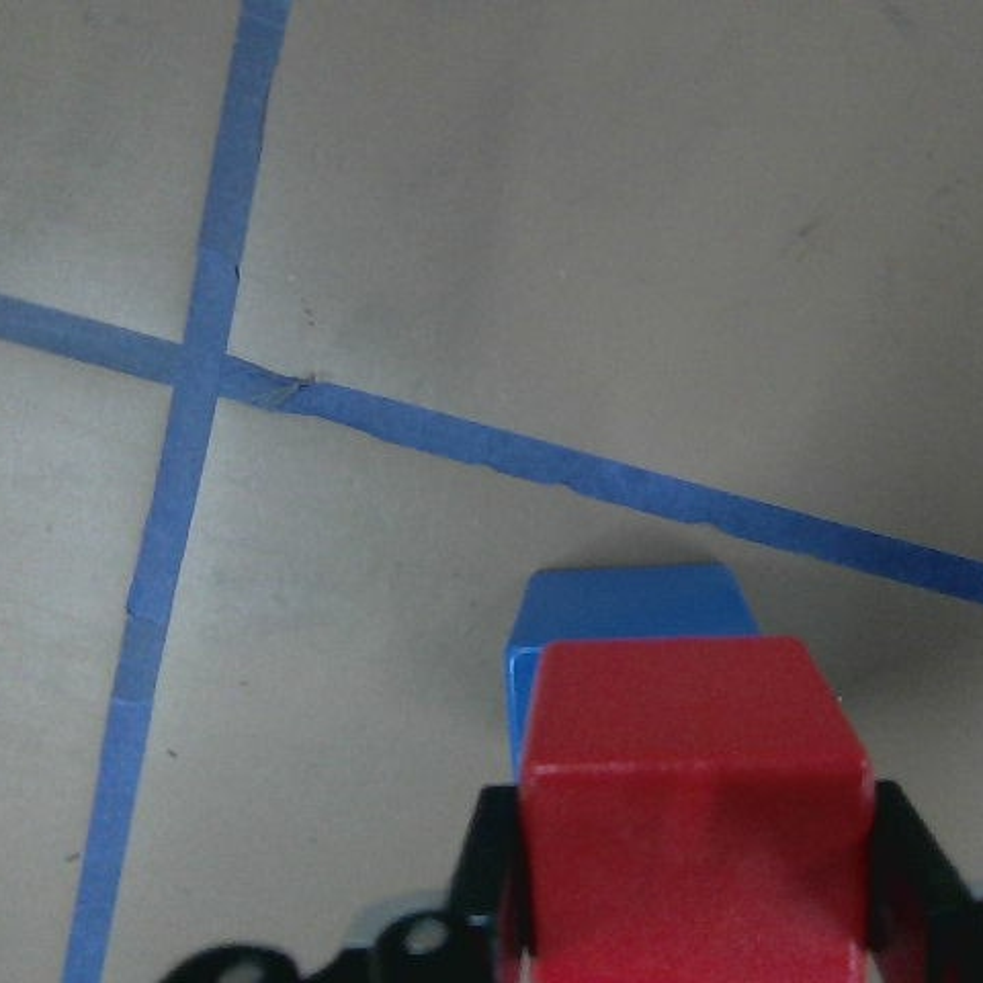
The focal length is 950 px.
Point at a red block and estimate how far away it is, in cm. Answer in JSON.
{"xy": [697, 773], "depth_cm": 13.5}
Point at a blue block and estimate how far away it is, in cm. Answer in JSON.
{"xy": [619, 603], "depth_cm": 20.1}
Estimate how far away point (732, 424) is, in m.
0.220
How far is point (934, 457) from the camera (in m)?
0.222
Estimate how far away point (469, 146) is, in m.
0.207
